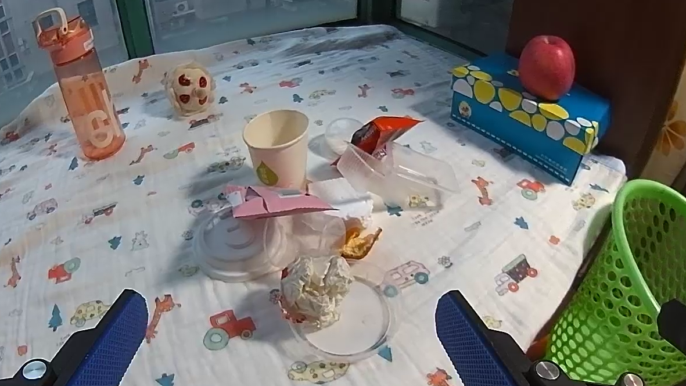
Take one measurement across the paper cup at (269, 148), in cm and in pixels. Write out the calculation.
True size ~ 6.0 cm
Opposite edges: (247, 147), (307, 150)
Size in the image = sqrt((307 - 247)**2 + (150 - 147)**2) = 60 px
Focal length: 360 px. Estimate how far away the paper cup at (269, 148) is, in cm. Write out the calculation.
Distance from the camera = focal length * true size / size in the image = 360 * 6.0 / 60 = 36.0 cm
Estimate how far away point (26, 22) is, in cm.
50.0
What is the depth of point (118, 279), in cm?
32.3
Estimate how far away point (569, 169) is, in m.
0.360
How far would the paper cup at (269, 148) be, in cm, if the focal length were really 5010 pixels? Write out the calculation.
Distance from the camera = focal length * true size / size in the image = 5010 * 6.0 / 60 = 501.0 cm
